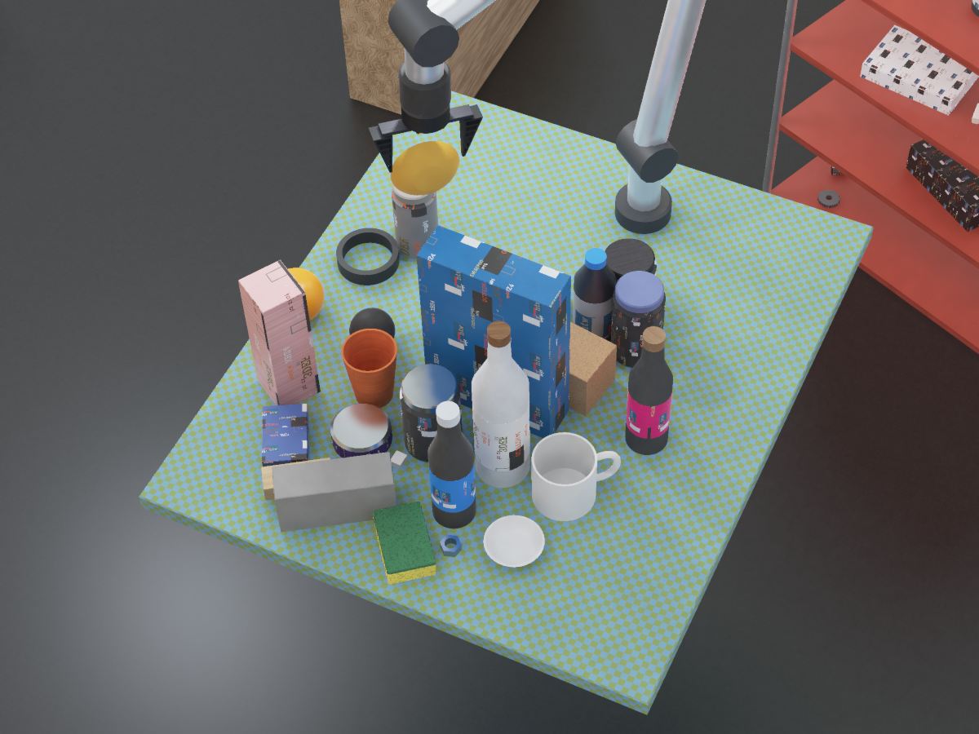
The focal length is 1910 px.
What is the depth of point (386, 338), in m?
2.679
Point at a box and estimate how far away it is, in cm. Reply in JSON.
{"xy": [285, 434], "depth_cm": 266.1}
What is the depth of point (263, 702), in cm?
336.2
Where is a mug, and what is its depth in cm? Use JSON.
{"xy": [567, 475], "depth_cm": 263.7}
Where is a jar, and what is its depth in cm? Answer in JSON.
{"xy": [635, 313], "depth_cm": 265.5}
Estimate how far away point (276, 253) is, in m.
4.002
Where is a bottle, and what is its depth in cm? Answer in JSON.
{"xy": [451, 470], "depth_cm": 248.3}
